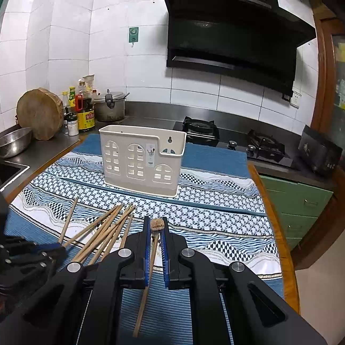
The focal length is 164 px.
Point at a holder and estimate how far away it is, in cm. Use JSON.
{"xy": [142, 159], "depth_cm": 34.6}
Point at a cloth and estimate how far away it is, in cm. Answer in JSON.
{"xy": [207, 212], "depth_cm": 34.6}
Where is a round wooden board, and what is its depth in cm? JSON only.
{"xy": [40, 113], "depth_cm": 66.1}
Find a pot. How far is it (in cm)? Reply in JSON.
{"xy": [110, 106], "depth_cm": 80.7}
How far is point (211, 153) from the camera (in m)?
0.56
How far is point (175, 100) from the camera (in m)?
1.02
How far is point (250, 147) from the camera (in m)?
0.70
